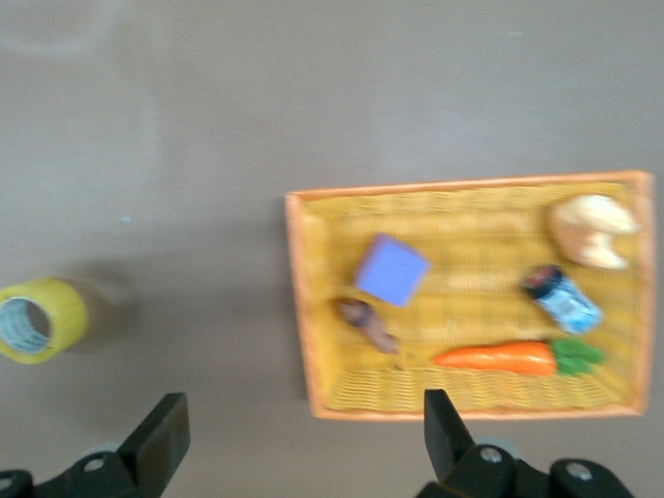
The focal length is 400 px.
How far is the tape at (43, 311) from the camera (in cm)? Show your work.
Real size ≈ 11.0 cm
Edges: (44, 279), (44, 360)
Size in pixels = 360 - 279 = 81 px
Distance from the camera = focal length * real size / size in pixels = 400 * 11.0 / 81 = 54.3 cm
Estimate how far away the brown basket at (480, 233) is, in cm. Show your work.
Real size ≈ 28.2 cm
Edges: (468, 181), (480, 418)
Size in pixels = sqrt((480 - 468)^2 + (418 - 181)^2) = 237 px
Distance from the camera = focal length * real size / size in pixels = 400 * 28.2 / 237 = 47.6 cm
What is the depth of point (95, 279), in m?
0.566
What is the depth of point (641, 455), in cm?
53.5
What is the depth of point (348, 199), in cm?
45.6
